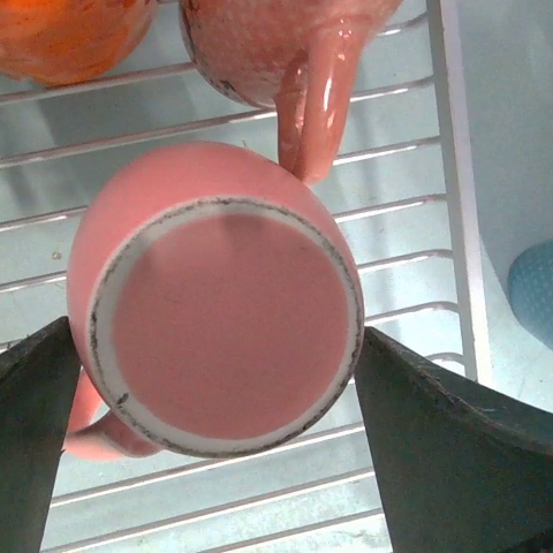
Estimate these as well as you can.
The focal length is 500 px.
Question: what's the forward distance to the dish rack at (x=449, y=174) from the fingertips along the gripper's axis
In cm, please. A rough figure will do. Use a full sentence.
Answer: Counting only the direction the gripper points, the dish rack at (x=449, y=174) is ahead of the jaw tips by 7 cm.

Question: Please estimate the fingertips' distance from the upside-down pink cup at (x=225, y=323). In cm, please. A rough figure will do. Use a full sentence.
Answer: The gap between the jaw tips and the upside-down pink cup at (x=225, y=323) is about 3 cm.

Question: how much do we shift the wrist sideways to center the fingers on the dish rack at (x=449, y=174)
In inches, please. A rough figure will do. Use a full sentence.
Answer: The left/right gap between the gripper fingers and the dish rack at (x=449, y=174) measures 4 in to the right.

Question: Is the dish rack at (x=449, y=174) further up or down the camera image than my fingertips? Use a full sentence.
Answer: The dish rack at (x=449, y=174) is further up in the camera image.

